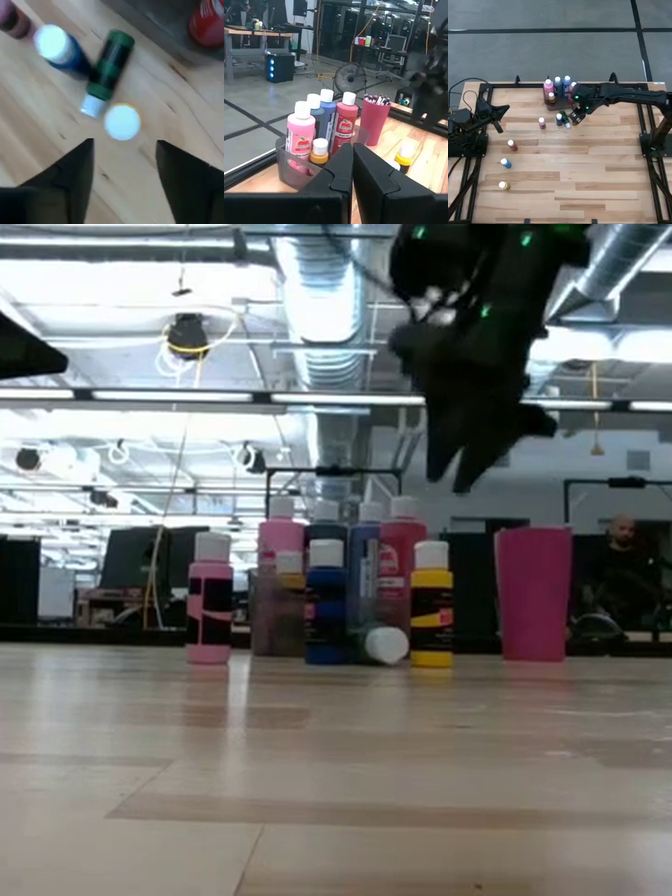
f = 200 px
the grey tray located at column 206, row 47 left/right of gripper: Right.
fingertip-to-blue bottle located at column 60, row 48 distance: 9.8 cm.
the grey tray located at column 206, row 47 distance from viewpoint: 23.3 cm.
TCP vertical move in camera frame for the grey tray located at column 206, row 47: Up.
